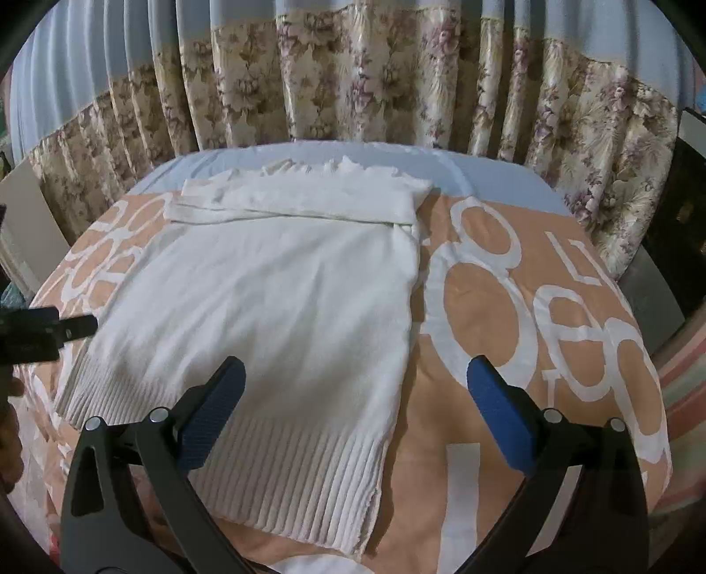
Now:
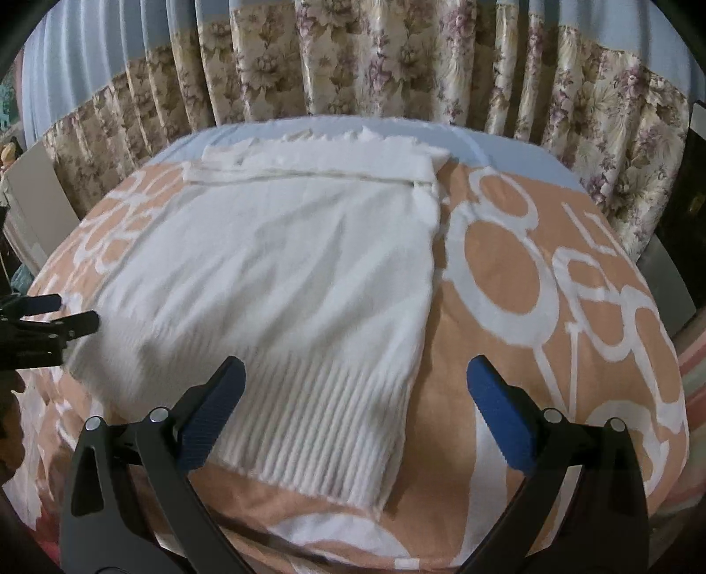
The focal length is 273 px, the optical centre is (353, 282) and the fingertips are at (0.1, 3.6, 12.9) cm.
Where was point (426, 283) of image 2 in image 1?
[403, 342]
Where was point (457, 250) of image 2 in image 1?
[436, 299]
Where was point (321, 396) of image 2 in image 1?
[304, 458]
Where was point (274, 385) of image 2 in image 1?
[261, 447]
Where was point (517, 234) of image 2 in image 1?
[498, 275]
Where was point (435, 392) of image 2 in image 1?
[409, 451]
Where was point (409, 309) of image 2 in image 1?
[385, 372]
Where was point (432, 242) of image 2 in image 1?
[410, 294]
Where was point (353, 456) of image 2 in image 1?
[335, 509]
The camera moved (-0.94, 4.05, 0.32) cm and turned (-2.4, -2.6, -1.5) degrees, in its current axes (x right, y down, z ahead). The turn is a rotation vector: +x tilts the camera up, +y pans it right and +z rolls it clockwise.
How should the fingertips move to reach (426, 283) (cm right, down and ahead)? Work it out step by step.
In image 1: (403, 342)
Lens distortion: small
Without the rotation = (403, 342) rotated by (2.4, 2.6, 1.5) degrees = (414, 332)
Shift in y = 332 - 283 = 49 px
Pixels from centre = 332 - 282 = 50 px
Depth = (focal length * move down - pixels from centre * move ahead) / shift = (273 * 4.05 - 50 * 0.32) / 49 = (1105.65 - 16) / 49 = 1089.65 / 49 = 22.2 cm
Right of the camera ≈ 6.1 cm
Down from the camera ≈ 0.1 cm
From the fingertips = (right, down, depth) - fingertips = (6.1, 0.1, 22.2) - (0.1, 3.6, 12.9) = (6.0, -3.5, 9.3) cm
Would closing now pinch that exact spot? no
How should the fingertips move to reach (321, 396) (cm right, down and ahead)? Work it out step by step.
In image 1: (304, 458)
Lens distortion: too large to triangulate
Depth ≈ 15.9 cm
Right of the camera ≈ -2.0 cm
Down from the camera ≈ 7.1 cm
From the fingertips = (right, down, depth) - fingertips = (-2.0, 7.1, 15.9) - (0.1, 3.6, 12.9) = (-2.1, 3.5, 3.0) cm
Would closing now pinch that exact spot? no
